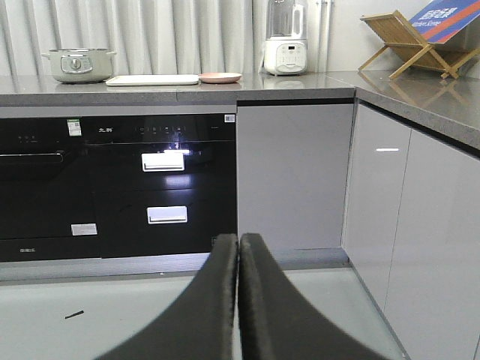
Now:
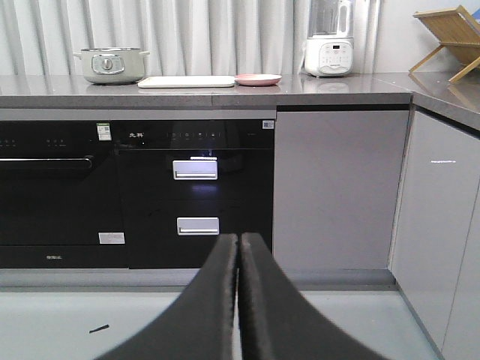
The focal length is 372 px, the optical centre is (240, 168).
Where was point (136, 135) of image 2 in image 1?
[105, 130]
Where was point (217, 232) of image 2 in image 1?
[185, 220]
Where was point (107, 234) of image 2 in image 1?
[80, 225]
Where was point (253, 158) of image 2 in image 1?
[216, 150]
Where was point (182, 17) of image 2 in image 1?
[147, 19]
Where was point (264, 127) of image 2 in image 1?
[226, 120]
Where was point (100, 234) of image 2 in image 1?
[72, 226]
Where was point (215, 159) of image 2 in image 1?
[181, 151]
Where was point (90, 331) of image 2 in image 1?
[65, 317]
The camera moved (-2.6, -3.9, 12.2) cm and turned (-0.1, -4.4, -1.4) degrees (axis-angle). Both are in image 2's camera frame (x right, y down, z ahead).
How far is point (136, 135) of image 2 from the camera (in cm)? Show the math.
Match in image 1: (105, 130)
Lens distortion: small
Corrected for the turn = (105, 130) rotated by (0.1, 4.4, 1.4) degrees = (137, 127)
Disparity in y = 127 − 135 = -8 px, too small to triangulate
Depth ≈ 134.6 cm
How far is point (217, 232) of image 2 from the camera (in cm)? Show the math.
Match in image 1: (185, 220)
Lens distortion: small
Corrected for the turn = (185, 220) rotated by (0.1, 4.4, 1.4) degrees = (213, 218)
Disparity in y = 218 − 232 = -14 px
Pixels from centre = 218 − 168 = 50 px
Depth = (focal length × move down − pixels from centre × move ahead) ÷ disparity = (372 × (-3.9) − 50 × 12.2) ÷ (-14) = (-1450.8 − 610) ÷ (-14) = -2060.8 ÷ (-14) = 147.2 cm
